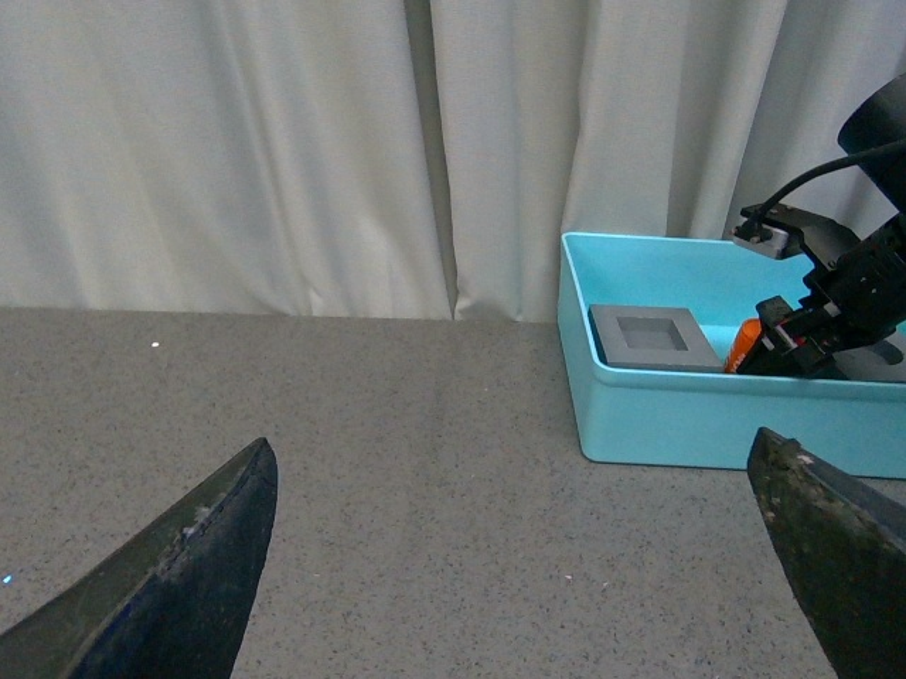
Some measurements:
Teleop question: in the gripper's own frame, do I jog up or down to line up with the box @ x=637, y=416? Down.
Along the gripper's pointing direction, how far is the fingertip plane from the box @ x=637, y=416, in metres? 0.263 m.
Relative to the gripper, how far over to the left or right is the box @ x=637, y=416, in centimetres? Right: 13.0 cm.
